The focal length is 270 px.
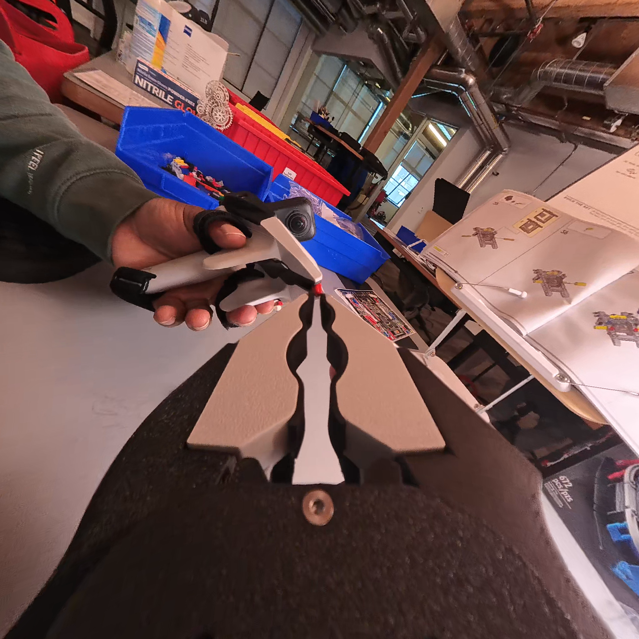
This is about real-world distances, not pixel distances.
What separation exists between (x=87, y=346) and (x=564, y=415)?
2.177 meters

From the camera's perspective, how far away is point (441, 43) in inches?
138.25

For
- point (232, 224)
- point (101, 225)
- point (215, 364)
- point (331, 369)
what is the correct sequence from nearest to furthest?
point (215, 364)
point (232, 224)
point (101, 225)
point (331, 369)

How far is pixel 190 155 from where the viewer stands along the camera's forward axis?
2.042 ft

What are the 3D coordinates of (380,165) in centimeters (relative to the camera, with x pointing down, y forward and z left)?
(-187.6, 326.7, -74.8)

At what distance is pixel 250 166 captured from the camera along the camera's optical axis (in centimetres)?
64.9

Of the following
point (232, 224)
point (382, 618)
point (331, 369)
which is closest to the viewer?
point (382, 618)

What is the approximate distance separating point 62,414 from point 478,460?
22.9cm

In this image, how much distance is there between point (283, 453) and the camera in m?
0.075

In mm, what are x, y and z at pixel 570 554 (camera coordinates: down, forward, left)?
(321, 366, -343)

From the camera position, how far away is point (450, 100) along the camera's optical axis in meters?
4.727

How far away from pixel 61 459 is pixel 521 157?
19.563 feet

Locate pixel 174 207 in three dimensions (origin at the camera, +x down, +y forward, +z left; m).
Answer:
(-0.085, 0.204, 0.110)

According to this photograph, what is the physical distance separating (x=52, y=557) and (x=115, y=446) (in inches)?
2.17

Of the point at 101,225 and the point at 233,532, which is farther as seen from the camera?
the point at 101,225

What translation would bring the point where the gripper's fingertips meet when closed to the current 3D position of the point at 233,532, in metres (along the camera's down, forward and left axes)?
(0.051, -0.106, 0.015)

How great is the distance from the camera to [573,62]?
8.684ft

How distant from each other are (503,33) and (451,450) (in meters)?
4.798

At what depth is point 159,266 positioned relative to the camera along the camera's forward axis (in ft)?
0.654

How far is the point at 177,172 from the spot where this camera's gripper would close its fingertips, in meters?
0.553

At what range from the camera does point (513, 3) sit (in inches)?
113.96

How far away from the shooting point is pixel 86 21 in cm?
368.8

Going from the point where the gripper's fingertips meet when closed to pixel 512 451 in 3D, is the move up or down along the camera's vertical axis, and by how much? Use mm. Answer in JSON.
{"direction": "down", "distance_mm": 46}

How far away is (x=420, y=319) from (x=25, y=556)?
3003mm

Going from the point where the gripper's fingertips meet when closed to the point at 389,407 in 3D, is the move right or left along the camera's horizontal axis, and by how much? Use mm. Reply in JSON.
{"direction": "right", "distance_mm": 19}

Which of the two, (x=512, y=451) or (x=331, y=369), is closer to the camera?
(x=512, y=451)

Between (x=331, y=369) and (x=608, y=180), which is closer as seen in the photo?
(x=331, y=369)
